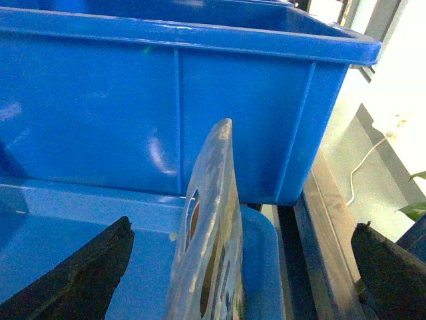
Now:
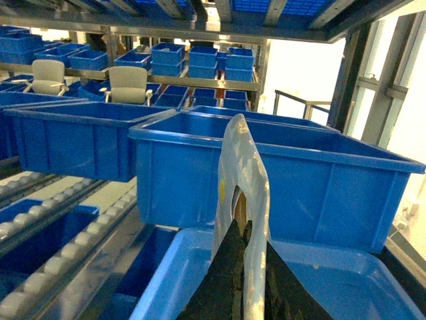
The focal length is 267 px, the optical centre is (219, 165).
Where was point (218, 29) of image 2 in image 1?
out of view
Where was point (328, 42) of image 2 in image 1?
out of view
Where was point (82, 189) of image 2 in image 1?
out of view
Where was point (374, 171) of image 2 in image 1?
[271, 58]
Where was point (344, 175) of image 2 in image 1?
[207, 71]
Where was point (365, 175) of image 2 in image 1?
[253, 68]
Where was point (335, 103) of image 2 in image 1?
out of view
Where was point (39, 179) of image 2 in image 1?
out of view
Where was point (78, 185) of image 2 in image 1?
out of view
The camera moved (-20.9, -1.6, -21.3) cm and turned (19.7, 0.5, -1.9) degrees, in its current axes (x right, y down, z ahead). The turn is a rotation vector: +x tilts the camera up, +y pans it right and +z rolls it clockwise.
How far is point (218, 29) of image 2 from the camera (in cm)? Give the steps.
Same point in image 1: out of view, so can't triangulate
Estimated depth ≈ 90.4 cm
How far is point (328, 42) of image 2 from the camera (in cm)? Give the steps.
Same point in image 1: out of view, so can't triangulate
Estimated depth ≈ 90.6 cm
